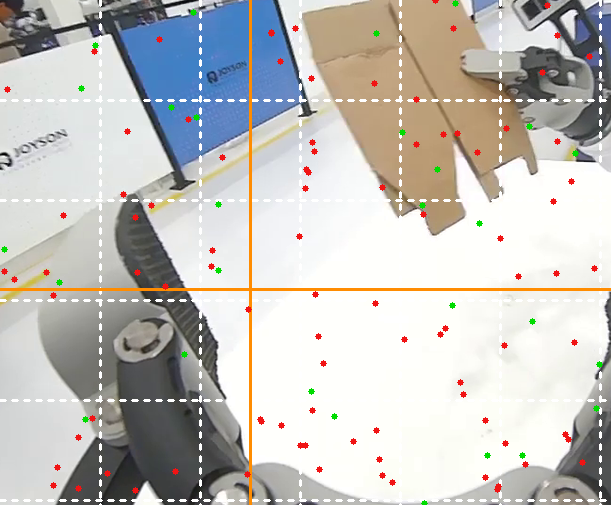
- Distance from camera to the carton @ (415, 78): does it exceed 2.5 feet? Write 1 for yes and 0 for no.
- 0
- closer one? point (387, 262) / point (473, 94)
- point (473, 94)
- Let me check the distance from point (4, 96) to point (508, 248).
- about 9.1 feet
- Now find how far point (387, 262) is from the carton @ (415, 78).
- about 1.4 feet
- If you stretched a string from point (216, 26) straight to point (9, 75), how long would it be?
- about 4.5 feet
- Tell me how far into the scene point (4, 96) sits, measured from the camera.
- about 8.3 feet
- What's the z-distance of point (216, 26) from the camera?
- about 10.8 feet
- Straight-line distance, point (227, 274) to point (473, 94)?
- about 6.3 feet
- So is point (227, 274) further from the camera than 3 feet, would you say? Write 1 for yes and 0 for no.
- 1
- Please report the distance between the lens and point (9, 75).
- about 8.3 feet
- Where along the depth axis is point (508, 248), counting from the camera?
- about 2.1 feet
